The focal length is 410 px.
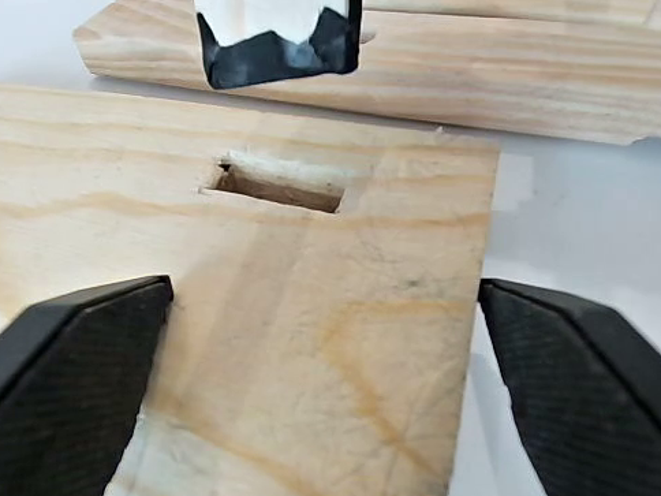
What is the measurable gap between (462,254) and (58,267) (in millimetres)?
99

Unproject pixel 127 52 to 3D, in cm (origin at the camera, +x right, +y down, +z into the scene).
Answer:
(-8.3, -8.0, 17.1)

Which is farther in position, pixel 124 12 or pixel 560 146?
pixel 124 12

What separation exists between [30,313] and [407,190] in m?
0.084

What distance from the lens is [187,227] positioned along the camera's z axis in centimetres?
10.6

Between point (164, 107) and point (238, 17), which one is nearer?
point (238, 17)

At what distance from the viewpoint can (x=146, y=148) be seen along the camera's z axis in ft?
0.409

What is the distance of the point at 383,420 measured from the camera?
0.078 metres

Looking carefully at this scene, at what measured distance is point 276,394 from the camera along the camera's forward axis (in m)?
0.081

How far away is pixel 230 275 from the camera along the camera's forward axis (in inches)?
3.83

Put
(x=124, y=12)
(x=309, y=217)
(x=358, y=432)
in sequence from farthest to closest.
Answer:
(x=124, y=12) > (x=309, y=217) > (x=358, y=432)

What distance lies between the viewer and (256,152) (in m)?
0.121

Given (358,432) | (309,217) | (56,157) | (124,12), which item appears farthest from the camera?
(124,12)

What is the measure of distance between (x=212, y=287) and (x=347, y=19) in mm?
62

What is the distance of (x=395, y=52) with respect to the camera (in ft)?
0.475

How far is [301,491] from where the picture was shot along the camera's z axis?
0.235ft

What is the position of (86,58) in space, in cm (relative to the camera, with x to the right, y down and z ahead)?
(-10.5, -8.2, 17.9)

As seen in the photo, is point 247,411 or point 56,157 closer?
point 247,411

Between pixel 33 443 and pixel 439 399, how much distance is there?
0.066 m

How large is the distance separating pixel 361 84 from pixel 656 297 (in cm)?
10.7

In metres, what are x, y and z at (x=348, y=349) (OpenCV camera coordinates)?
(0.004, 0.021, 0.085)

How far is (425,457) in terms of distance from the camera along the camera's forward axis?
2.91 inches
